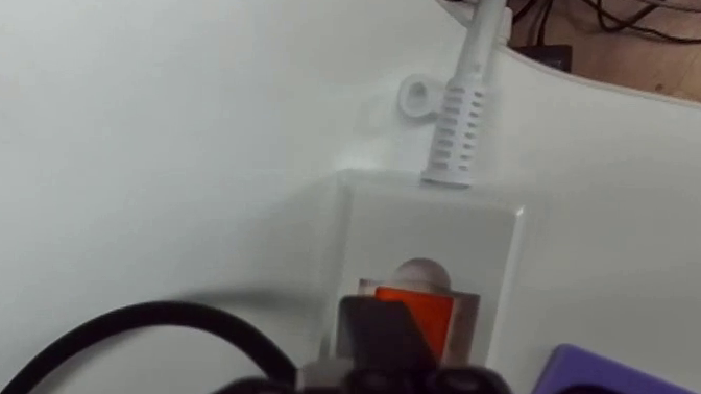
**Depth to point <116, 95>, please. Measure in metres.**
Depth: 0.230 m.

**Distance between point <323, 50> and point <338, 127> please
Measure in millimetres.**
My estimate is 23 mm.

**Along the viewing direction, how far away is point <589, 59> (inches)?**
39.0 in, roughly.

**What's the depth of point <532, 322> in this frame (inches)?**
I'd estimate 9.8 in.

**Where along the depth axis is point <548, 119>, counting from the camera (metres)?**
About 0.237 m.

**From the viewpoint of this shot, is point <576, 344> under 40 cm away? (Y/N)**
Y

